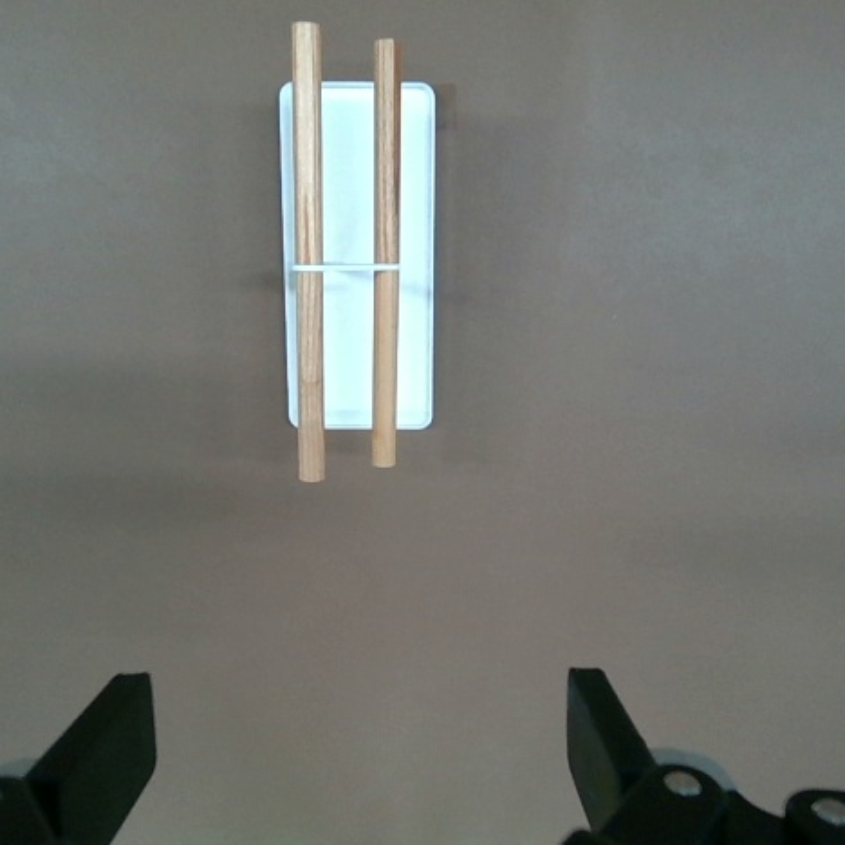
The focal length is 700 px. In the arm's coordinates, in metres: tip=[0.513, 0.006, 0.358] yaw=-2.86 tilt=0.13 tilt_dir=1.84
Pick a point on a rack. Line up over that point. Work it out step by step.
Rack: pixel (351, 159)
Going straight down, the gripper lands at: (391, 426)
Error right in the image ≈ -0.027 m
Error up in the image ≈ 0.166 m
Image right, in the arm's axes = (cos(yaw), sin(yaw)) = (cos(-2.86), sin(-2.86)) = (-0.961, -0.278)
Image up, in the arm's axes = (-sin(yaw), cos(yaw)) = (0.278, -0.961)
Move = error right × image right + error up × image up = -0.027 × (-0.961, -0.278) + 0.166 × (0.278, -0.961) = (0.072, -0.152) m
New position = tip + move = (0.513, 0.006) + (0.072, -0.152) = (0.585, -0.146) m
Length of the move = √(0.072² + (-0.152)²) = 0.168 m
Lined up to begin with (within 0.02 m)? 0.168 ≥ 0.02, so no
